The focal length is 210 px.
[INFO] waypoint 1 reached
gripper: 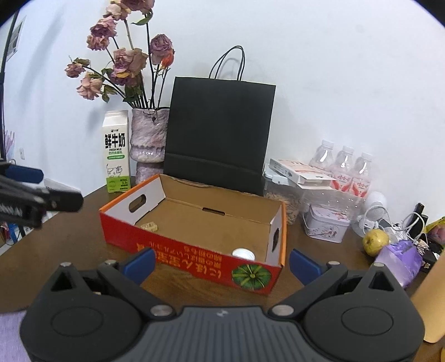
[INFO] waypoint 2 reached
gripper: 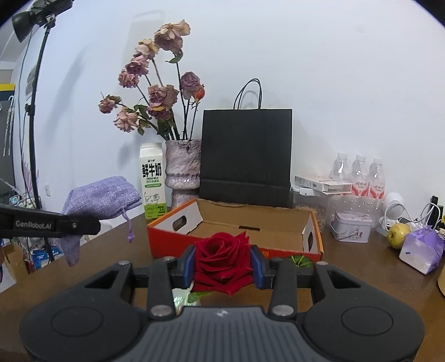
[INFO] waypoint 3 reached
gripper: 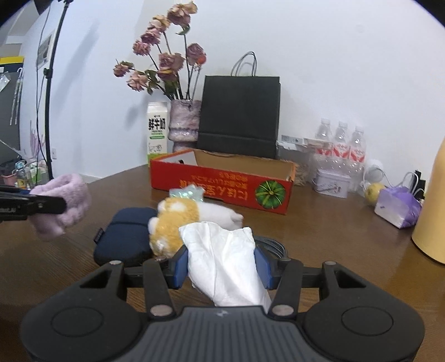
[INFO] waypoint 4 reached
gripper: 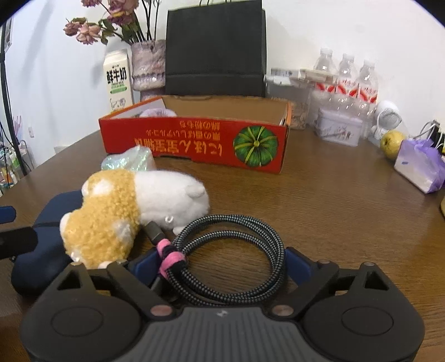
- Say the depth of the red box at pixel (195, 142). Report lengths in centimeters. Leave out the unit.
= 28.5
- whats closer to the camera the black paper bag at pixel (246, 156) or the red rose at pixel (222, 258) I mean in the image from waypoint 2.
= red rose
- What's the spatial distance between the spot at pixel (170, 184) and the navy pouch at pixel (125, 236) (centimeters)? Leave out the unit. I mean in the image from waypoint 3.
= 24.7
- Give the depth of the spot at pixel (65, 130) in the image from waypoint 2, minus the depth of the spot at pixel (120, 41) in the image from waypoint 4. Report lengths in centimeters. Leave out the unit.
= 41.2
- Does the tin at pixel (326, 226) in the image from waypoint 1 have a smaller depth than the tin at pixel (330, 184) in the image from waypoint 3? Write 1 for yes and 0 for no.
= 1
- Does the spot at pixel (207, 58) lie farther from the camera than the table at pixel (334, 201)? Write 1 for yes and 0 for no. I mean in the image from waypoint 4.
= 1
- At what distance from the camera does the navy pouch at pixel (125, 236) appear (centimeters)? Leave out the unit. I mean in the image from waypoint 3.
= 23.7
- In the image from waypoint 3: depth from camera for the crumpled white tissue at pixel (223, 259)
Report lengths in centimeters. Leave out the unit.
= 12.9
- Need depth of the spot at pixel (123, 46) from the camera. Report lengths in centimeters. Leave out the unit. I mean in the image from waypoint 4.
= 52.3
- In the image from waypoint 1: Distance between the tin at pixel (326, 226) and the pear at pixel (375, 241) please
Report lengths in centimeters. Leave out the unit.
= 13.5
